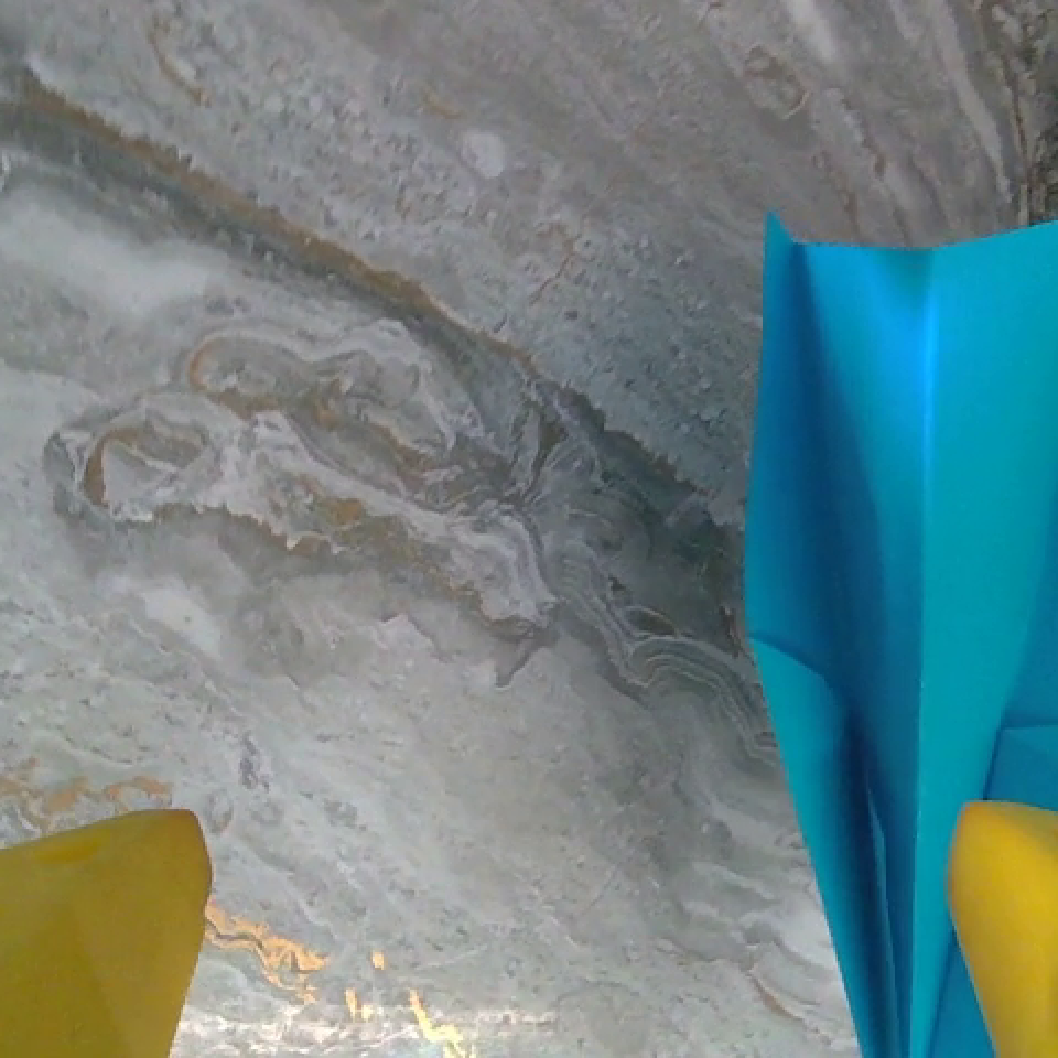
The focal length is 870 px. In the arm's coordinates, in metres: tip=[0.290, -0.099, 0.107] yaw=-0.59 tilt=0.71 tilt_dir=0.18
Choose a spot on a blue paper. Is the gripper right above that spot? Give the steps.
Blue paper: pixel (1003, 497)
Spot straight below the gripper: (328, 715)
Offset right in the image ≈ 0.089 m
Offset up in the image ≈ 0.042 m
Image right, in the arm's axes = (cos(yaw), sin(yaw)) = (cos(-0.59), sin(-0.59)) = (0.831, -0.556)
Image up, in the arm's axes = (-sin(yaw), cos(yaw)) = (0.556, 0.831)
Move = offset right × image right + offset up × image up = 0.089 × (0.831, -0.556) + 0.042 × (0.556, 0.831) = (0.097, -0.015) m
Target = tip + move = (0.290, -0.099) + (0.097, -0.015) = (0.387, -0.114) m
Length of the move = √(0.097² + (-0.015)²) = 0.098 m
Lined up (within 0.02 m)? 0.098 ≥ 0.02, so no
